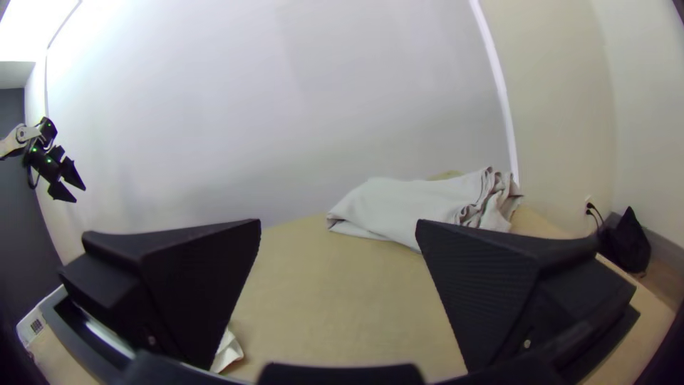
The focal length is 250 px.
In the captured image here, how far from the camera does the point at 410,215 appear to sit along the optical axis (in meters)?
0.35

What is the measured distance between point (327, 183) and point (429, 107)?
0.34 metres

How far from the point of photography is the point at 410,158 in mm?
641

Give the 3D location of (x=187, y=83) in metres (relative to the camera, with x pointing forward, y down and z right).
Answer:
(0.574, -0.232, -0.448)

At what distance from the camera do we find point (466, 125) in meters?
0.63

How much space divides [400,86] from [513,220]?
43.6cm

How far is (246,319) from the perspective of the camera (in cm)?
25.8

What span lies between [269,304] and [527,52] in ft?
2.60

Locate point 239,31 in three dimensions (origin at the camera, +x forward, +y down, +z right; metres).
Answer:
(0.553, -0.360, -0.281)

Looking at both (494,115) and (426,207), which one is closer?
(426,207)

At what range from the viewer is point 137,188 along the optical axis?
0.63 m

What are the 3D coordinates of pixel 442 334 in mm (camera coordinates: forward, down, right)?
(169, 155, 91)

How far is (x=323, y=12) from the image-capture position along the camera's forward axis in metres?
0.55

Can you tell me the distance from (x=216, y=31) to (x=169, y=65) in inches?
7.15

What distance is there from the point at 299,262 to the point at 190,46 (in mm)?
648

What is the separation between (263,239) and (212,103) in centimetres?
39.0

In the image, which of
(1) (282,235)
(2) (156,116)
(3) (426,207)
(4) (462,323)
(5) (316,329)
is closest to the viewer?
(4) (462,323)

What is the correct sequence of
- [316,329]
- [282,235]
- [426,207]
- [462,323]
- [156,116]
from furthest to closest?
[156,116]
[282,235]
[426,207]
[316,329]
[462,323]

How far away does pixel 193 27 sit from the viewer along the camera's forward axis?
1.762 ft

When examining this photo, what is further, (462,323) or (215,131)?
(215,131)

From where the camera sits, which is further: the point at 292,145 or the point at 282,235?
the point at 292,145

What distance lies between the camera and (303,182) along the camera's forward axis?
0.64 meters

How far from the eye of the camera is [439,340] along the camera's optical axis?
16.4 cm
